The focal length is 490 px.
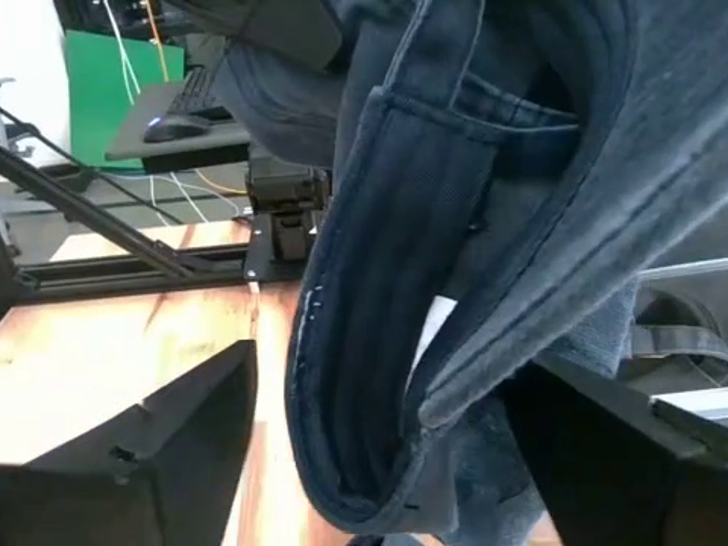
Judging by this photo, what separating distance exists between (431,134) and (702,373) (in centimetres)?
31.2

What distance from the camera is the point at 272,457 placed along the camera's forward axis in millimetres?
399

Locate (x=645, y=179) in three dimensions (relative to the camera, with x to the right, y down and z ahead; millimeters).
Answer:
(35, -11, 62)

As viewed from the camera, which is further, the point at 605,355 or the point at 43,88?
the point at 43,88

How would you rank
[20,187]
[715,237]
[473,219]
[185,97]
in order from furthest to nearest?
[185,97]
[20,187]
[715,237]
[473,219]

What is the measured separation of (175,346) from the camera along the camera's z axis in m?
0.521

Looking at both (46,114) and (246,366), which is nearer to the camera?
(246,366)

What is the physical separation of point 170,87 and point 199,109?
369mm

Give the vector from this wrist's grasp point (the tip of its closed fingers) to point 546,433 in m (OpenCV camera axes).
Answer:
(0.027, 0.009, -0.021)

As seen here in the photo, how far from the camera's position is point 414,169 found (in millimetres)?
86

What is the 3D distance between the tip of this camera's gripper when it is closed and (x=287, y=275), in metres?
0.509

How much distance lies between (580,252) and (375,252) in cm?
3.5

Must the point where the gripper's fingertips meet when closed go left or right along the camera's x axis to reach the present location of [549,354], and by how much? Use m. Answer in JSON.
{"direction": "right", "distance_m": 0.030}

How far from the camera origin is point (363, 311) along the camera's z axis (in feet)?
0.303

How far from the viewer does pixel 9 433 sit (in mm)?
425

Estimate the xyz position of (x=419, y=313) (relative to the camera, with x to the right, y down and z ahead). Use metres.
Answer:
(0.010, 0.008, 0.094)

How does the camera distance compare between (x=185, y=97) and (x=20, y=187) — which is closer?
(x=20, y=187)

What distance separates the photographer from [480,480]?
4.19 inches

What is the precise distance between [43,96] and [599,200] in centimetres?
372.4

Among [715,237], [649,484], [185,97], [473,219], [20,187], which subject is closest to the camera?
[649,484]

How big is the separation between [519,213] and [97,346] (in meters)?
0.550

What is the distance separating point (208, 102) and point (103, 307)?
621 mm

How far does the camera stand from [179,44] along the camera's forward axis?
342.7 centimetres

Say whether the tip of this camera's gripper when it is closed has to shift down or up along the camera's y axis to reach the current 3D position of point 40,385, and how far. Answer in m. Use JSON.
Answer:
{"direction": "down", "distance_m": 0.095}

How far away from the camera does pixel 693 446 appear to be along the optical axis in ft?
0.205

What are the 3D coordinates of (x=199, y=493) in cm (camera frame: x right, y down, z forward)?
(-2.4, 3.2, 7.1)

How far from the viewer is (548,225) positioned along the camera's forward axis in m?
0.073
